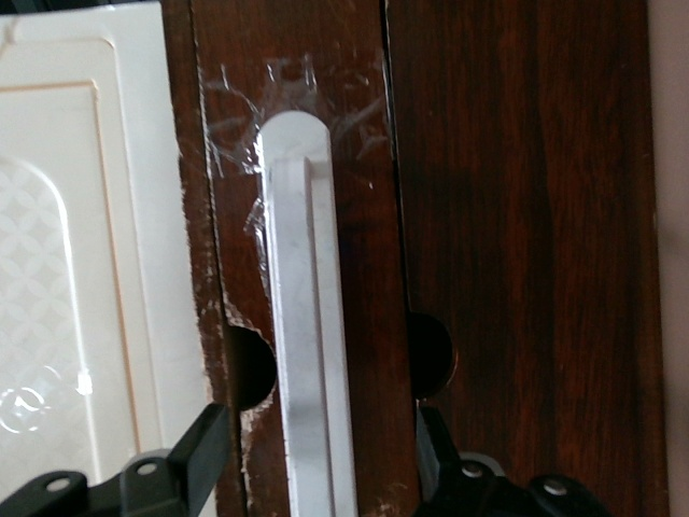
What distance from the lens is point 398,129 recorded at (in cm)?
18.5

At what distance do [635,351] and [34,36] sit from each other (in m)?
0.32

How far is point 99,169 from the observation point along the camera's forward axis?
20.0cm

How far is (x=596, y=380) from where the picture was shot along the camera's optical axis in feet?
0.64

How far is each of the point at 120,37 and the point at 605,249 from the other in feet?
0.81

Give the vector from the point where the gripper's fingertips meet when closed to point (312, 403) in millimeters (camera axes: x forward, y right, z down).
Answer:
(7, -2, 4)

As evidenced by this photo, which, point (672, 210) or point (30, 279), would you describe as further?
point (30, 279)

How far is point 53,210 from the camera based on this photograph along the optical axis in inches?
7.98

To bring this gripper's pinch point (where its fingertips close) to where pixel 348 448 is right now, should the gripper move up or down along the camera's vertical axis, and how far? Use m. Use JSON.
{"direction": "down", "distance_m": 0.028}

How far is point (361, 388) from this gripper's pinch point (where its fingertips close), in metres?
0.03

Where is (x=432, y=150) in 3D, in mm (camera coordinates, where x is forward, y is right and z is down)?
(187, 38, -51)

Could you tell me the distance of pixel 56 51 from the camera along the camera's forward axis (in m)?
0.20

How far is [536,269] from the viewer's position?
7.55 inches

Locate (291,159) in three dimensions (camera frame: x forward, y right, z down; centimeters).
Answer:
(16.5, -2.2, -4.1)

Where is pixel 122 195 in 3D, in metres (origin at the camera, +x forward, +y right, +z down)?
(0.201, -0.109, -0.033)

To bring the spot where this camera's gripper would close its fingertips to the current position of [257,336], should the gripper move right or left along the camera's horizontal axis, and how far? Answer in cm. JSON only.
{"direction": "left", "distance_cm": 3.0}

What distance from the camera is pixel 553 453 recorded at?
19.7 cm

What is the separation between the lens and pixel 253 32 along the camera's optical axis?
0.18m

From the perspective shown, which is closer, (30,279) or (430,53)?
(430,53)

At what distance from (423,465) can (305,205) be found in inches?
4.01

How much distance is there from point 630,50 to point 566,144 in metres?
0.05

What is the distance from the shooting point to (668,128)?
7.03 inches

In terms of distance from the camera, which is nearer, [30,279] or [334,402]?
[334,402]

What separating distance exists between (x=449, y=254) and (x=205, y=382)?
12.9cm

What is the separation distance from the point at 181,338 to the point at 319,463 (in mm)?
90
